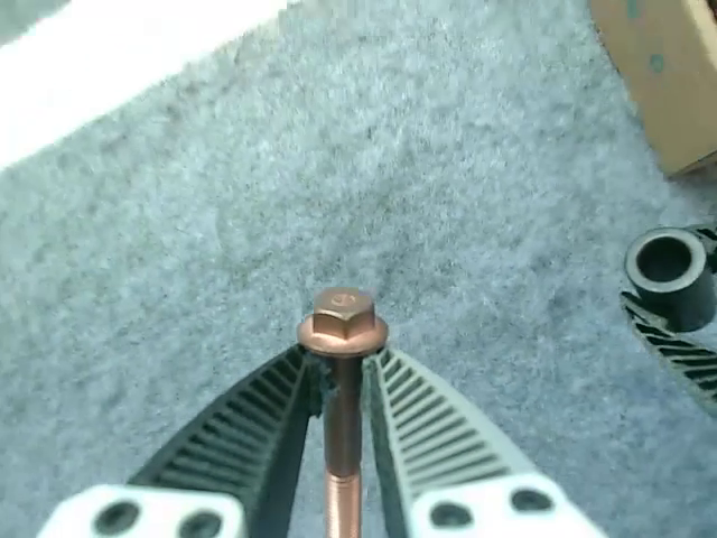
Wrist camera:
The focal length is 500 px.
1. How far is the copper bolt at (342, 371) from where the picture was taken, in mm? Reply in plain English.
Relative to the camera, the copper bolt at (342, 371) sits at a depth of 112 millimeters.
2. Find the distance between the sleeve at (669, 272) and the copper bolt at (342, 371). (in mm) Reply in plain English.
As the crow flies, the sleeve at (669, 272) to the copper bolt at (342, 371) is 89 millimeters.
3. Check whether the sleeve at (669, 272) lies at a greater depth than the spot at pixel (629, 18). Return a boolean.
false
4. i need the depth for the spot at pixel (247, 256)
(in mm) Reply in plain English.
The spot at pixel (247, 256) appears at a camera distance of 218 millimeters.
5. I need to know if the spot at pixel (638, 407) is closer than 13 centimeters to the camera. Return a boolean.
false
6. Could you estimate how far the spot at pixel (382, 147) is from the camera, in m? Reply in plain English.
In camera coordinates, the spot at pixel (382, 147) has a depth of 0.215 meters.
